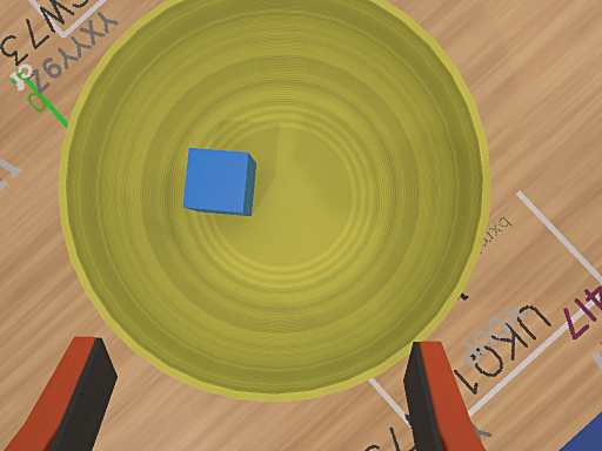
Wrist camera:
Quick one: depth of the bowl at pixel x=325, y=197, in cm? 23.1 centimeters
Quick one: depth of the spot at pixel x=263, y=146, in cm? 23.3 centimeters
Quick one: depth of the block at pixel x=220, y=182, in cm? 20.5 centimeters
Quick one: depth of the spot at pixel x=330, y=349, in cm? 19.9 centimeters
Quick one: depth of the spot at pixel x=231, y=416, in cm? 23.1 centimeters
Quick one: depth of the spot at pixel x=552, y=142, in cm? 23.1 centimeters
